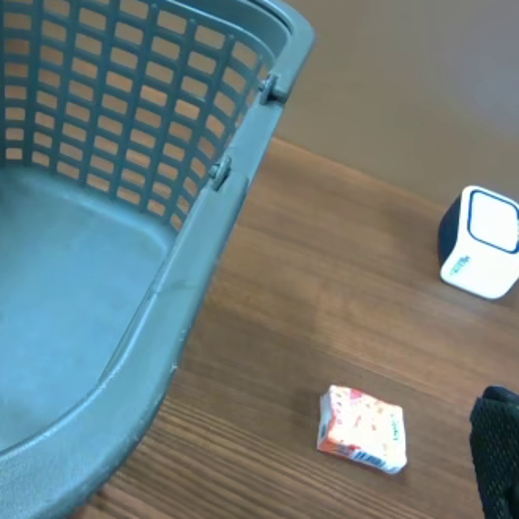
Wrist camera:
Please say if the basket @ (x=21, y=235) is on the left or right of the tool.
Left
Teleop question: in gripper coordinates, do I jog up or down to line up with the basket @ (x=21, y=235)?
Down
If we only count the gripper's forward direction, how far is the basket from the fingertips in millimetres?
377 millimeters
